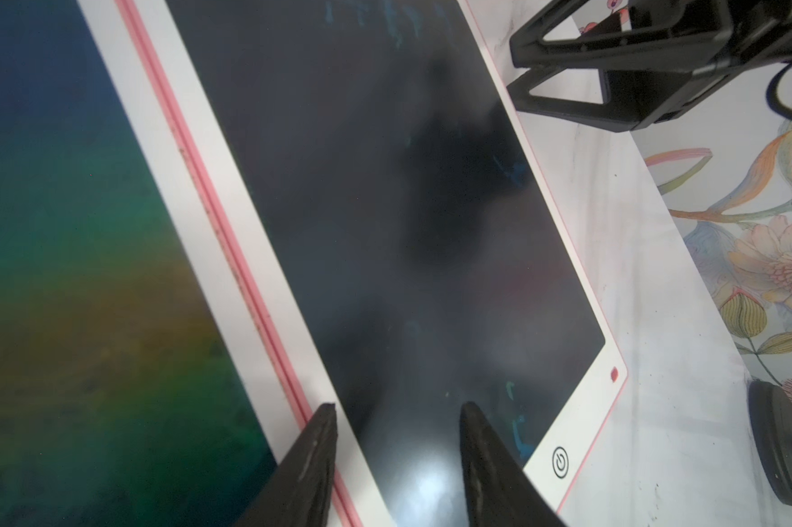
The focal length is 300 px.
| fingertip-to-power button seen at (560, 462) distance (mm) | 115 |
